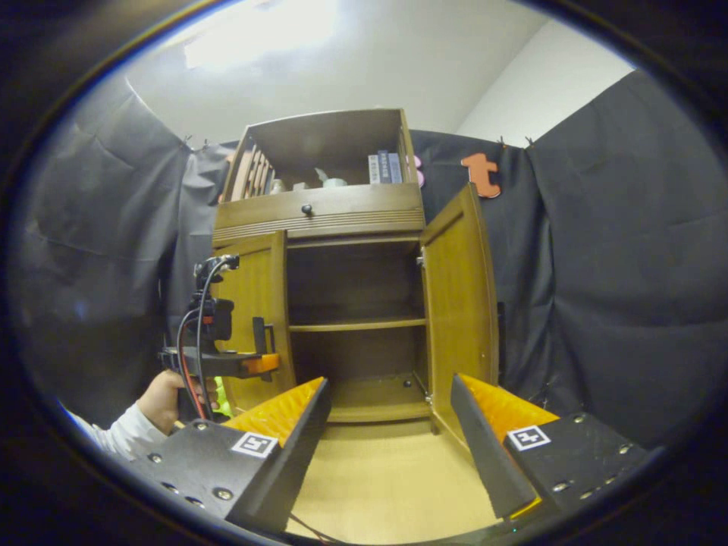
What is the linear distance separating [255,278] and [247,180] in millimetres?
528

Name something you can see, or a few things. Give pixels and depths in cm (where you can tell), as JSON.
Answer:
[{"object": "bare inner shelf", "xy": [353, 324]}, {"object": "wooden shoe cabinet", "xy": [332, 221], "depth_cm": 56.0}, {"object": "wooden floor", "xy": [385, 470]}]

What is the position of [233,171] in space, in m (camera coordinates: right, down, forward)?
(-0.418, -0.361, 0.625)

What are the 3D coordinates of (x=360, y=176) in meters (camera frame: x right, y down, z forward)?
(-0.022, -0.474, 0.973)

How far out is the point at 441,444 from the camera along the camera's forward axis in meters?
0.450

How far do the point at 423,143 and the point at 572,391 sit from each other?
1.574 metres

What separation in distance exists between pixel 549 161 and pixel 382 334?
1.310 m

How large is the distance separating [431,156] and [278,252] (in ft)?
3.342

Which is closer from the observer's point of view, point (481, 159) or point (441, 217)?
point (441, 217)

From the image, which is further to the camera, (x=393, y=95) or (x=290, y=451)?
(x=393, y=95)

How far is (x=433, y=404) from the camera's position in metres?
0.500

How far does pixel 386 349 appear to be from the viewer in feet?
2.977

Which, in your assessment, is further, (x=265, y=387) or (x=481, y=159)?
(x=481, y=159)

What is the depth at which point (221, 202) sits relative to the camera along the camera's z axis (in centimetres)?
58.1

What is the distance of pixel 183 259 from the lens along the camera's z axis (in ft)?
2.471

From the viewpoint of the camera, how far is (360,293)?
901mm

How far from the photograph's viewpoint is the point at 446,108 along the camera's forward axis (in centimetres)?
186.5

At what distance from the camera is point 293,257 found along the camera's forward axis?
2.338 ft
